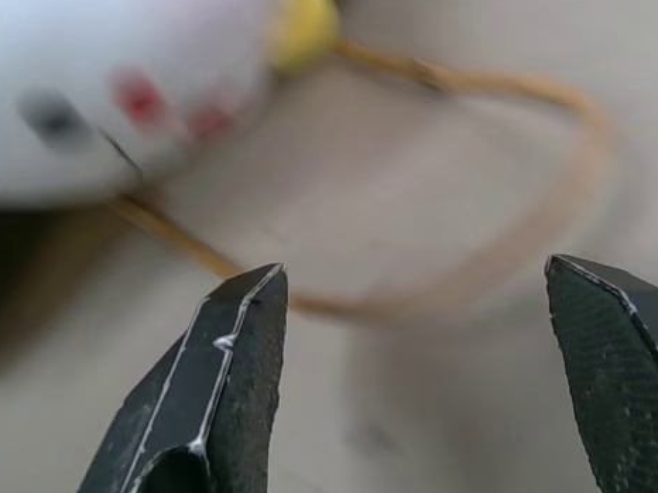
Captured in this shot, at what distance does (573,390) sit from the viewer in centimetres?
8.5

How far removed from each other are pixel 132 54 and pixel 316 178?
0.170ft

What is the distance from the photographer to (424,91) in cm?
13.8

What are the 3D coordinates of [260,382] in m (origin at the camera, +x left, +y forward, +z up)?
(0.010, 0.080, -0.019)

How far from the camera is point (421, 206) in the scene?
125 millimetres

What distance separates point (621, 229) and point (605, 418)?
0.038m

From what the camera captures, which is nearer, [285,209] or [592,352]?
[592,352]

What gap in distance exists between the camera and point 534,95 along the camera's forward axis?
12.1 cm

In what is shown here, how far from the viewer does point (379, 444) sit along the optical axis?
9.8 centimetres

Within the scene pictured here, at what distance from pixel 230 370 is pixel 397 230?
65 millimetres

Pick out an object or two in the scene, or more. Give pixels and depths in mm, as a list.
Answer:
- toy (71, 89): 124 mm

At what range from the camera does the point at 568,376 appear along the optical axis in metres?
0.087

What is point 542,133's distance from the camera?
0.116 meters

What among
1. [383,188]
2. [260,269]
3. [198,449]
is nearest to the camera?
[198,449]

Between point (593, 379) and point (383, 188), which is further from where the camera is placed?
point (383, 188)

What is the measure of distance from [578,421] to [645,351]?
2.1 centimetres

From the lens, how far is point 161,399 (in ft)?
0.218

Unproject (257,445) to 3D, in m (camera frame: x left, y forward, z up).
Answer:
(0.009, 0.077, -0.027)
